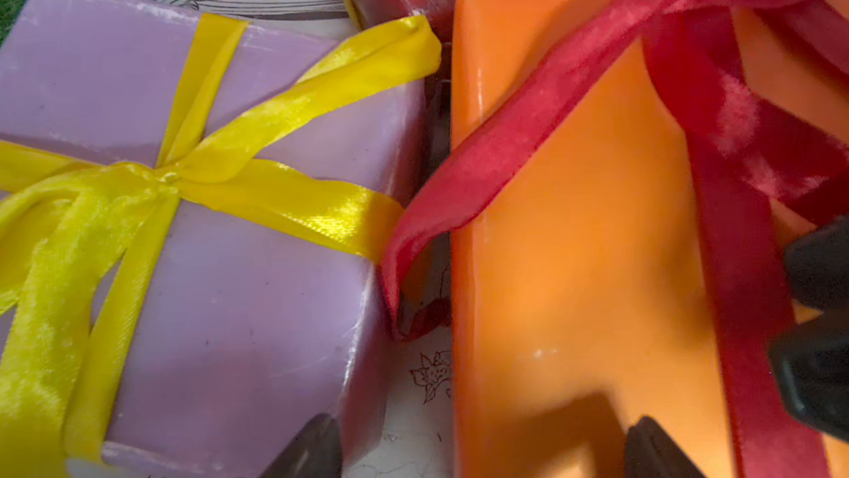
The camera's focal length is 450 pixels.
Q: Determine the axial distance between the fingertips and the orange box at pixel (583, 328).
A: 1.3 centimetres
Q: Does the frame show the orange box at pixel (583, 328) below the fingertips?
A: No
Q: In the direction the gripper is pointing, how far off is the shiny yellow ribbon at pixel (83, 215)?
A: 4.0 centimetres
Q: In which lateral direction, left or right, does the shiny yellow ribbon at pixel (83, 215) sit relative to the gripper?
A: Left
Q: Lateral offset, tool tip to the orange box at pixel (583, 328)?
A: Right 2.2 centimetres
